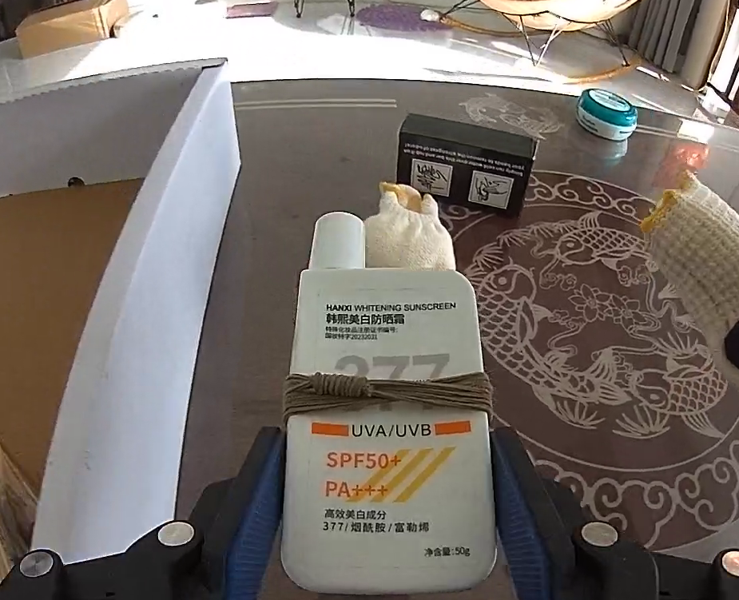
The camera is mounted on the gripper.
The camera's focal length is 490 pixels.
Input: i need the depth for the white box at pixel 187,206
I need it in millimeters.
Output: Approx. 259 mm.
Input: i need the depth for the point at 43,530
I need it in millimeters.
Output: Approx. 119 mm.
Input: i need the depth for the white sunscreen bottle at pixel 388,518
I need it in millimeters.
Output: Approx. 102 mm.
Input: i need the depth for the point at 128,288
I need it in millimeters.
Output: Approx. 183 mm.
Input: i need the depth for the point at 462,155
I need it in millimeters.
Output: Approx. 347 mm.
